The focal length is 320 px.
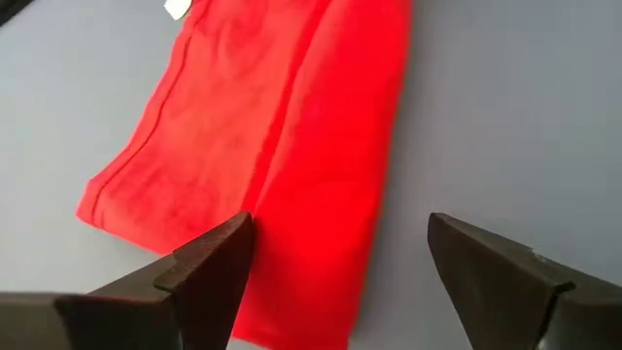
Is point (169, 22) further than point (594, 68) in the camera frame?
Yes

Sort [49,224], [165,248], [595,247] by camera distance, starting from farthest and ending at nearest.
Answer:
1. [49,224]
2. [165,248]
3. [595,247]

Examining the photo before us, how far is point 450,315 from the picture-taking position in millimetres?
102

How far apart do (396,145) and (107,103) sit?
21.8cm

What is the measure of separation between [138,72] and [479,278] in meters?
0.247

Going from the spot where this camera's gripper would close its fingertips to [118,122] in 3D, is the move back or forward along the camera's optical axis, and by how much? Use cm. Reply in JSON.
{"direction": "forward", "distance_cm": 10.9}

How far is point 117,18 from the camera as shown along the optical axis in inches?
10.53

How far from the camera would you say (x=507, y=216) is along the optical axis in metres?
0.103

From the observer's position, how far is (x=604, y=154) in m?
0.097

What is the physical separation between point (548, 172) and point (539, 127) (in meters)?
0.016

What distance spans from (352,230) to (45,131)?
28.4 cm

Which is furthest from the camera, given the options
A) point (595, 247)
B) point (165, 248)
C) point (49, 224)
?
point (49, 224)

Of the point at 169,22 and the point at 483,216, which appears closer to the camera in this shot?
the point at 483,216

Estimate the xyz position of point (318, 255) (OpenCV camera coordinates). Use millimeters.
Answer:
(2, 28, 117)

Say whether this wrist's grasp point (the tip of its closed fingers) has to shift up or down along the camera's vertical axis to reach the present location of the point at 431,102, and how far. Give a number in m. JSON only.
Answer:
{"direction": "up", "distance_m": 0.050}

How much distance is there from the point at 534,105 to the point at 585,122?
16mm

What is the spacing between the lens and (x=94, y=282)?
17.9cm

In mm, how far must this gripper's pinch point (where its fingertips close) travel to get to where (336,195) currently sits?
18

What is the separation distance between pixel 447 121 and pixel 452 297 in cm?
6.5

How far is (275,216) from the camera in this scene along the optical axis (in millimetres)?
123

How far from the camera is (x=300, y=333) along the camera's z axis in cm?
11.5

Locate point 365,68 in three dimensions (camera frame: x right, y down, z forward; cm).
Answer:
(2.2, -4.6, 13.1)

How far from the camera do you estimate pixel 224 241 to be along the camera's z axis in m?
0.082

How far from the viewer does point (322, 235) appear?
119 millimetres

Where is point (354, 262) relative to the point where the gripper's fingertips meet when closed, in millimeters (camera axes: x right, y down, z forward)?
(5, 11, 6)

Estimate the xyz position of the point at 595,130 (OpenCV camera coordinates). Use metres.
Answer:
(0.090, -0.016, 0.100)

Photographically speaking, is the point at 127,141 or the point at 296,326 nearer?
the point at 296,326
